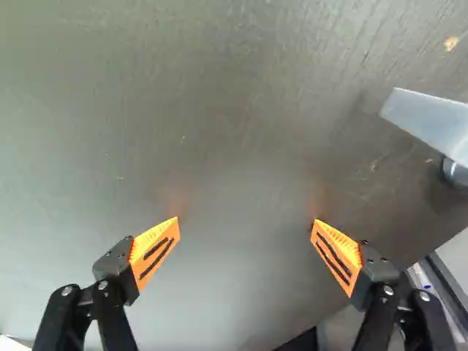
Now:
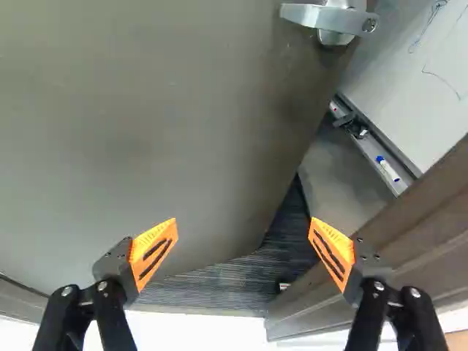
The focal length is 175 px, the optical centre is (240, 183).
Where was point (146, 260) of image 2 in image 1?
on the gripper
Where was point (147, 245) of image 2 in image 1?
on the gripper
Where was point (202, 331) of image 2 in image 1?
out of view
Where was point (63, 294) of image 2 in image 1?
on the gripper
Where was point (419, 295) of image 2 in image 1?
on the gripper
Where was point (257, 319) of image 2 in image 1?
out of view
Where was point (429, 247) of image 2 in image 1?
out of view
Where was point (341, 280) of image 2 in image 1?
on the gripper
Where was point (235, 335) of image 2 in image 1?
out of view
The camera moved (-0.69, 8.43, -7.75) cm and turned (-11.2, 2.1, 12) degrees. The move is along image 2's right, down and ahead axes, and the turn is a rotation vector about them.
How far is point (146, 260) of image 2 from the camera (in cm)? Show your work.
In image 1: it moves with the camera, so can't triangulate
Depth ~ 13.2 cm
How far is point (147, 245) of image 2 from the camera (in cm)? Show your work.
In image 1: it moves with the camera, so can't triangulate
Depth ~ 13.4 cm
